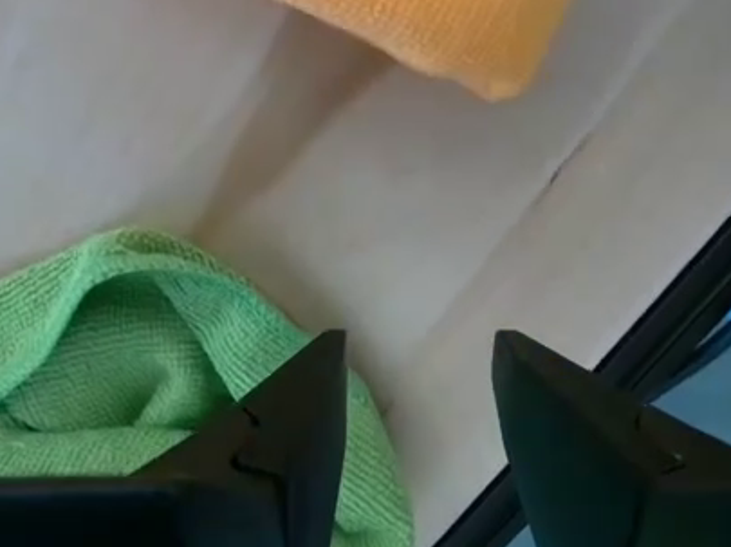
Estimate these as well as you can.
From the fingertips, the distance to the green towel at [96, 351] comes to 3.7 inches.
